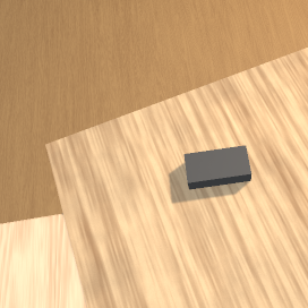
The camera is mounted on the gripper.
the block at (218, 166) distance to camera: 448mm
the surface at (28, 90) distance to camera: 1645mm
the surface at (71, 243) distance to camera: 459mm
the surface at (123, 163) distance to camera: 489mm
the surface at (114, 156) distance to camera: 494mm
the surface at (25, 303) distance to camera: 441mm
